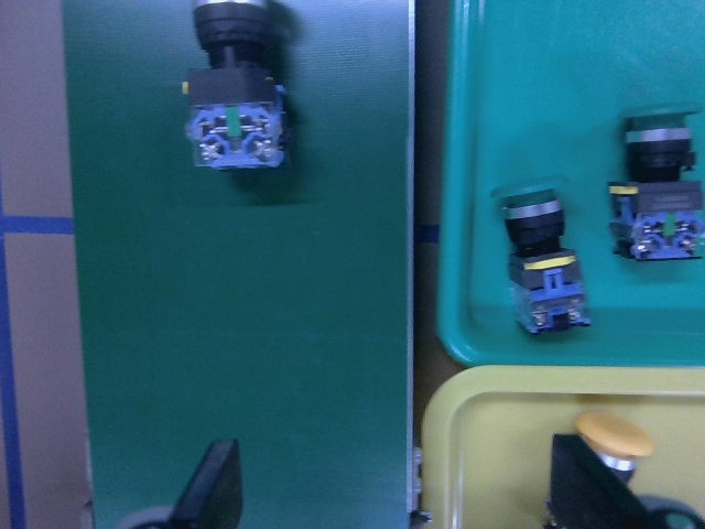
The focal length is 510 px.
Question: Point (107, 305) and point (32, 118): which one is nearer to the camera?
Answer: Point (107, 305).

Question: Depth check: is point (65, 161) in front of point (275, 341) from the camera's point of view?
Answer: No.

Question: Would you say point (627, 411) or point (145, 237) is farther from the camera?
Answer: Point (627, 411).

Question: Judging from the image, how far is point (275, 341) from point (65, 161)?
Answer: 6.9 inches.

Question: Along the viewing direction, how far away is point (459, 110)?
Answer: 10.2 inches.

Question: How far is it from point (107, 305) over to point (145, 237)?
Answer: 1.4 inches.

